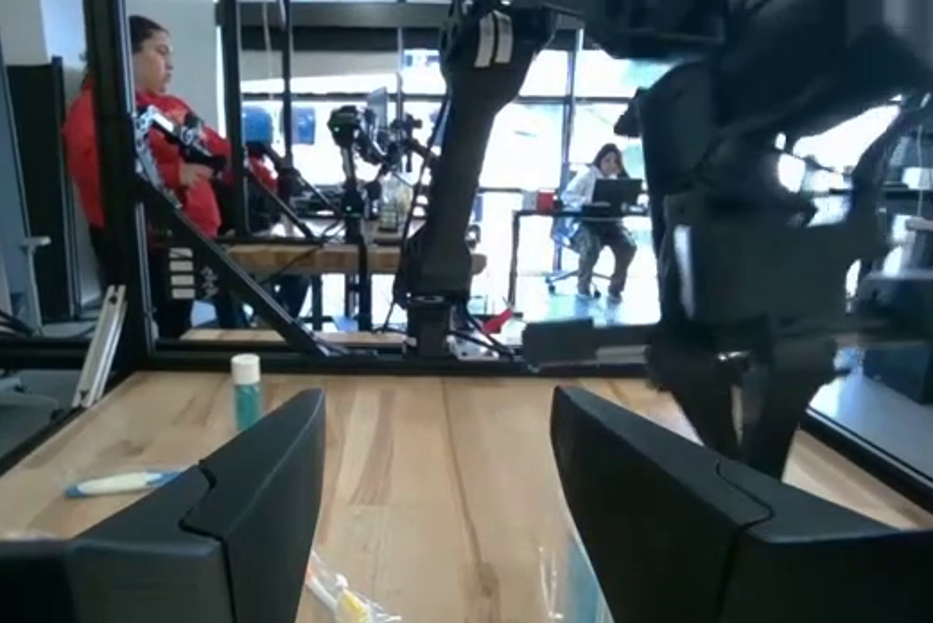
Measured against the claw, the toothbrush at (97, 491) lies left.
The approach-axis offset between the TCP and the toothbrush at (97, 491) is 10.6 inches.
